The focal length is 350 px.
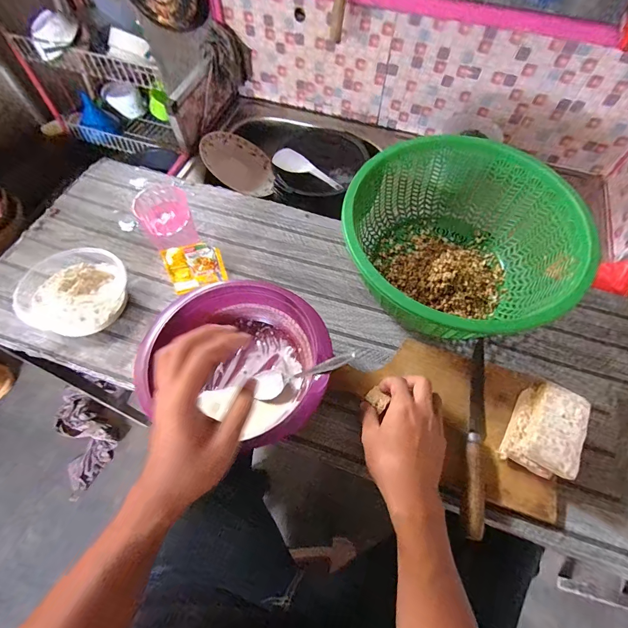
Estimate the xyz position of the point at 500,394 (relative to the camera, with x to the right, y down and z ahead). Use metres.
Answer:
(0.255, 0.110, 0.473)

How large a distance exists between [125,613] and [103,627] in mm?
22

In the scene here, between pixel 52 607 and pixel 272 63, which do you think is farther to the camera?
pixel 272 63

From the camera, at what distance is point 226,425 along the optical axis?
304mm

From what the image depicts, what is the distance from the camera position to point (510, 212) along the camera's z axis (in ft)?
1.881

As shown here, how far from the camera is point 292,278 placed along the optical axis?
1.918ft

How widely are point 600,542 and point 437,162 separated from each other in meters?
0.553

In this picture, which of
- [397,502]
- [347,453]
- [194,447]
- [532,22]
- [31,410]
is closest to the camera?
[194,447]

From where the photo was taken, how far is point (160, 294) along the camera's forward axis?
0.566m

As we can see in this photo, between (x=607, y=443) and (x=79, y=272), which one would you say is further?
(x=79, y=272)

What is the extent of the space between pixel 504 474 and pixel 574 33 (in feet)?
2.562

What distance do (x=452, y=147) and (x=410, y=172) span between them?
2.76 inches

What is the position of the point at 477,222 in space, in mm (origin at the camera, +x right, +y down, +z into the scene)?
(290, -162, 613)

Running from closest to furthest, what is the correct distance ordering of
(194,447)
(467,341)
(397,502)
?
(194,447) → (397,502) → (467,341)

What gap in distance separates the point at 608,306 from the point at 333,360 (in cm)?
48.4

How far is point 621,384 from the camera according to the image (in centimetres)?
50.4

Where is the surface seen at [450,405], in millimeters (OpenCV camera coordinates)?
(179, 121, 455)

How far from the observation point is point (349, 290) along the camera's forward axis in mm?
577

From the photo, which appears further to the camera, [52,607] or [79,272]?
[79,272]

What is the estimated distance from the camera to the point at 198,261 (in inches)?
21.45

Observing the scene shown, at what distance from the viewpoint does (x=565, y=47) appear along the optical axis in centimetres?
65.3

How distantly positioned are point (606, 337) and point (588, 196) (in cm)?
50.1

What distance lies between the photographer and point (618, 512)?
0.427m
